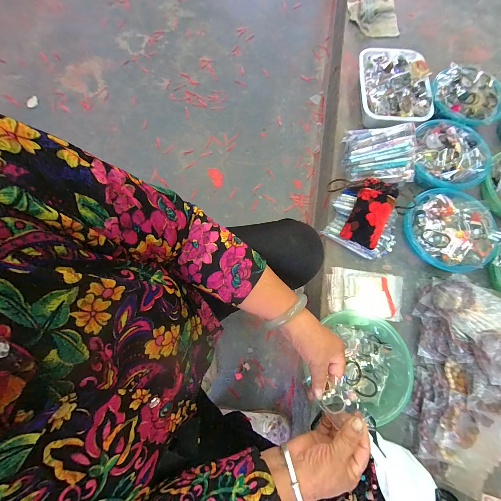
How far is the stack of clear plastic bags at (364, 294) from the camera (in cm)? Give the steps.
Edge pixels: (327, 289), (402, 299)
Real size: about 19.9 cm
Size in pixels = sqrt((402 - 327)^2 + (299 - 289)^2) = 76 px
Focal length: about 250 px
Depth = focal length * real size / size in pixels = 250 * 19.9 / 76 = 65.5 cm
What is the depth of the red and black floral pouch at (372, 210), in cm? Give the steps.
Edge pixels: (378, 179), (356, 243)
Real size: about 17.6 cm
Size in pixels = sqrt((378 - 356)^2 + (243 - 179)^2) = 68 px
Depth = focal length * real size / size in pixels = 250 * 17.6 / 68 = 64.7 cm
